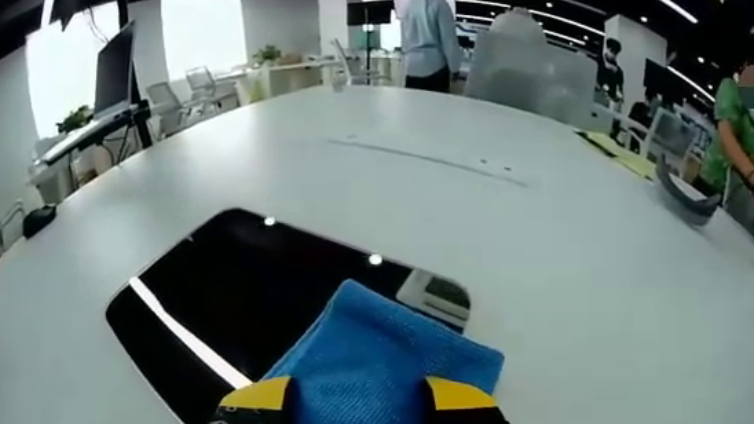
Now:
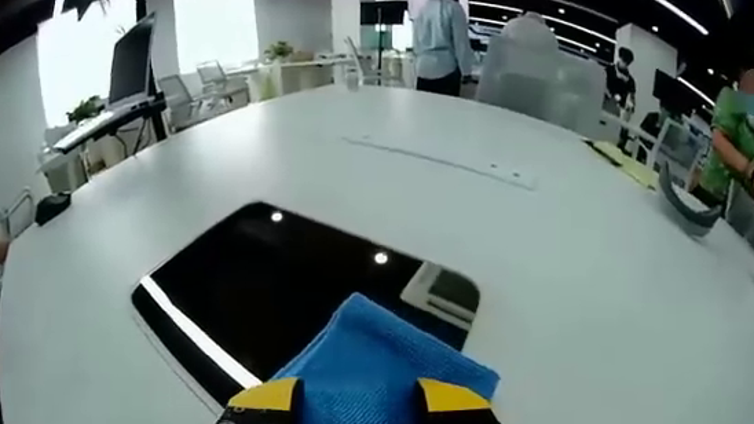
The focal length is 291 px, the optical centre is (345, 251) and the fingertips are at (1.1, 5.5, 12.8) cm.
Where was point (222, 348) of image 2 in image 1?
[213, 351]
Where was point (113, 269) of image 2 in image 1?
[97, 278]
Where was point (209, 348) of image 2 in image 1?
[200, 350]
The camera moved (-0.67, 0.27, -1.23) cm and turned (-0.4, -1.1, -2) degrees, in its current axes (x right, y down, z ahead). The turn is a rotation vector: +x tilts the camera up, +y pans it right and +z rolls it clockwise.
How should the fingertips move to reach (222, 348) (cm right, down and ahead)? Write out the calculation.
In image 1: (213, 351)
Lens distortion: too large to triangulate
Depth by eye ≈ 15.7 cm
Right of the camera ≈ -7.4 cm
Down from the camera ≈ 5.9 cm
Offset = (right, down, depth) - fingertips = (-7.4, 5.9, 15.7) - (1.1, 5.5, 12.8) = (-8.5, 0.4, 2.9) cm
Is that point where the fingertips would close? no
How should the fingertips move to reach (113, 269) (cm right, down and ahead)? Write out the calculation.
In image 1: (97, 278)
Lens distortion: too large to triangulate
Depth by eye ≈ 22.1 cm
Right of the camera ≈ -23.1 cm
Down from the camera ≈ 1.7 cm
Offset = (right, down, depth) - fingertips = (-23.1, 1.7, 22.1) - (1.1, 5.5, 12.8) = (-24.2, -3.8, 9.3) cm
Is that point where the fingertips would close? no
